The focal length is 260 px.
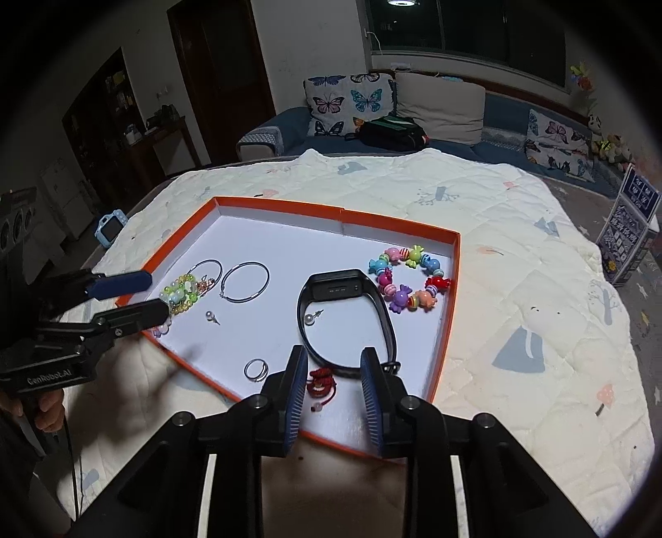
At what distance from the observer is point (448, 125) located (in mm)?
1277

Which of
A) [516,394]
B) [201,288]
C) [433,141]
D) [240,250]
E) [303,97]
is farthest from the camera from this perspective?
[303,97]

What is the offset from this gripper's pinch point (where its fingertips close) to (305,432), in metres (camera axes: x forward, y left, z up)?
(0.001, 0.016, -0.048)

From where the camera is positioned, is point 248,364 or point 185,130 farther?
point 185,130

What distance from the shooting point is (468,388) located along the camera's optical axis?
14.3 cm

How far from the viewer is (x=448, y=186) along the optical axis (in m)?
0.298

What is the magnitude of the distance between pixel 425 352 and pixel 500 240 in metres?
0.156

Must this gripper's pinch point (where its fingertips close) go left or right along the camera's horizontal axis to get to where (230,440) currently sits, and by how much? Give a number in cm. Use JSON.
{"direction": "left", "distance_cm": 3.0}

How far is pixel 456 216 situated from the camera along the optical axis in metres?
0.255

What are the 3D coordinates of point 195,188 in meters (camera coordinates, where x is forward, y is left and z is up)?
(0.424, 0.270, 0.194)

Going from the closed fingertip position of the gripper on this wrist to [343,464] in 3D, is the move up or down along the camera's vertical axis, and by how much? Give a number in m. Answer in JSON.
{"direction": "down", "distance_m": 0.071}

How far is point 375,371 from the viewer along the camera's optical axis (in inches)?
4.08

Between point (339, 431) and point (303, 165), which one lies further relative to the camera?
point (303, 165)

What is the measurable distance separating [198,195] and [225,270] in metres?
0.245

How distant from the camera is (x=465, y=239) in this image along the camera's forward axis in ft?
0.758

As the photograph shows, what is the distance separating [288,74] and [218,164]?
1.261 m

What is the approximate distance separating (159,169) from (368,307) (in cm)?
336.7

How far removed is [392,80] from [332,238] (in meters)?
1.693

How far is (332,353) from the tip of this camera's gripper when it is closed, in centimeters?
5.0

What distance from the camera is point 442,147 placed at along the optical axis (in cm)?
124.9

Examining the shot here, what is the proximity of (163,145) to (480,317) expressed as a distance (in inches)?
128.24

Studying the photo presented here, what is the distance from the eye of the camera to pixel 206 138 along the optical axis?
6.711ft

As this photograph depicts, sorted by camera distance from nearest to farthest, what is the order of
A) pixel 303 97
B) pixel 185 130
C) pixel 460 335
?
pixel 460 335
pixel 303 97
pixel 185 130

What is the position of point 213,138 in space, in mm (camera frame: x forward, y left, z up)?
(2046, 1201, 1496)

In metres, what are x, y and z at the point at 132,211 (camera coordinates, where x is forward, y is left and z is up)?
(0.462, 0.490, 0.184)

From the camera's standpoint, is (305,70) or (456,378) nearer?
(456,378)

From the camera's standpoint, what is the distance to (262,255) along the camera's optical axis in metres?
0.253
